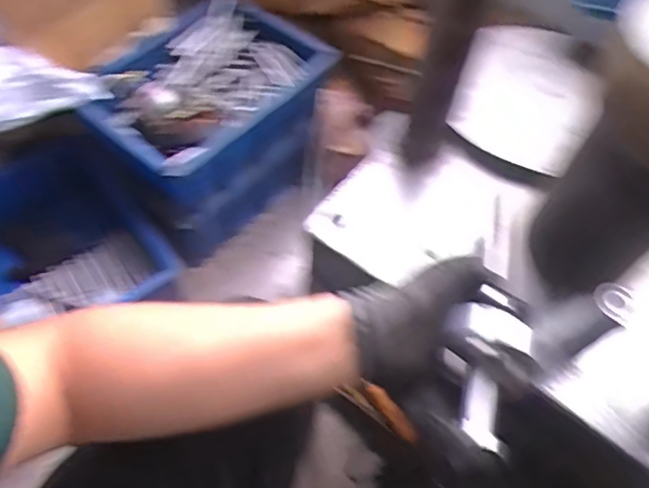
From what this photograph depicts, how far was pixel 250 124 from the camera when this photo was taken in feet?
2.96

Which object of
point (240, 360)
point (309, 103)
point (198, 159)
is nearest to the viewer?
point (240, 360)

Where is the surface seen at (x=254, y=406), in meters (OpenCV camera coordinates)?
(-0.055, 0.127, 0.411)

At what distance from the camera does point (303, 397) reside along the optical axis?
0.41 meters

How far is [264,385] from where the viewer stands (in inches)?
15.92

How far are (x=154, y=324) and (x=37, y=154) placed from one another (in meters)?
0.75

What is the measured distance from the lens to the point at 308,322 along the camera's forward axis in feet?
1.32

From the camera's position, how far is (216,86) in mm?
989

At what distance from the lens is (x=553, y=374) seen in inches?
20.66

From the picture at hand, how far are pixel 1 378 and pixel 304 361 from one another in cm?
20.3

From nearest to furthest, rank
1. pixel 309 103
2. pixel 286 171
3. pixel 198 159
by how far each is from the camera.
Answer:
pixel 198 159 < pixel 309 103 < pixel 286 171

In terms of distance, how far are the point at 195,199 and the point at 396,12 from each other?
599mm

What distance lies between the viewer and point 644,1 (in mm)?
382

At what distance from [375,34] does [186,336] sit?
93.2 centimetres

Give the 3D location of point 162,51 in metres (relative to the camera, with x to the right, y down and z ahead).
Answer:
(-0.311, -0.371, 1.005)

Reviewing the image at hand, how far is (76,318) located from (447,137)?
44.3 cm

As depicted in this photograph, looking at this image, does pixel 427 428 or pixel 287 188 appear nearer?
pixel 427 428

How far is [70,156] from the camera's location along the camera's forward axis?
996 mm

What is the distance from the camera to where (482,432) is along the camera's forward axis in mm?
360

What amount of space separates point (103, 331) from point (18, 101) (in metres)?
0.56

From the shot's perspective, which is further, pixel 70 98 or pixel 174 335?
pixel 70 98

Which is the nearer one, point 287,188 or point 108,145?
point 108,145

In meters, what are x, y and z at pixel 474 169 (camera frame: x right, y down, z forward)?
(0.182, -0.090, 0.640)
